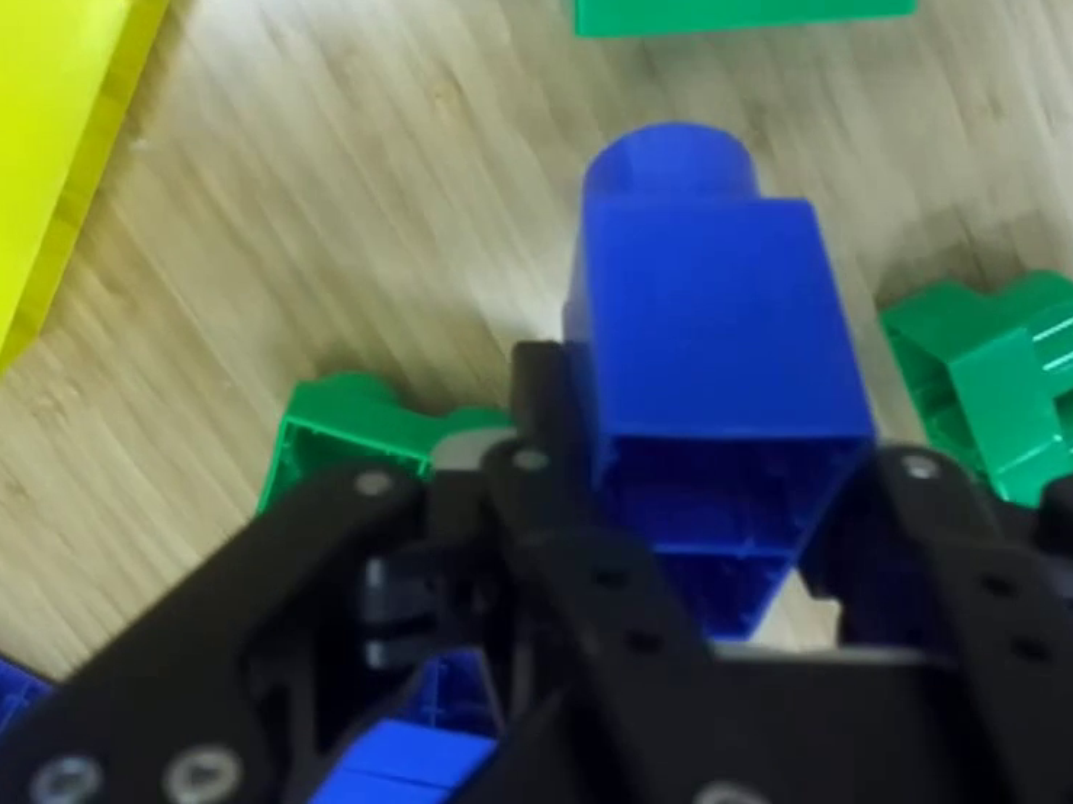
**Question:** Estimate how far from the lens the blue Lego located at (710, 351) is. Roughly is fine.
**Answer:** About 5 in

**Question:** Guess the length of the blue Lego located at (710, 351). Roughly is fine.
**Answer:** About 3 in

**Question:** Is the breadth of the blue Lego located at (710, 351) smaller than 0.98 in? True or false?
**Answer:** False

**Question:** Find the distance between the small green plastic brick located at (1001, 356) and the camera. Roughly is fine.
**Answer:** About 9 in

